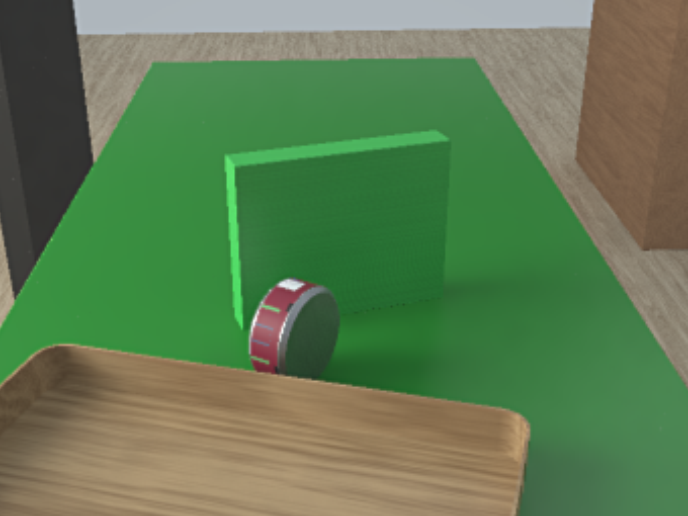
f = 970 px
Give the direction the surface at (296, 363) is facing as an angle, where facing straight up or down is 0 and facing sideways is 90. 90 deg
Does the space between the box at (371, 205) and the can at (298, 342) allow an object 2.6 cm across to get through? yes
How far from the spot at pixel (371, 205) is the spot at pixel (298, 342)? 16.8 cm
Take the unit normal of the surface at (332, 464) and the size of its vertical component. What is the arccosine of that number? 0 deg
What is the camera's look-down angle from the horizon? 25 deg
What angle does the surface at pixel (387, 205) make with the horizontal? 90 deg
